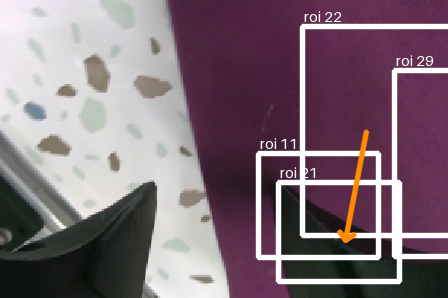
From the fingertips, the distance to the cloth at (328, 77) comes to 76 millimeters.
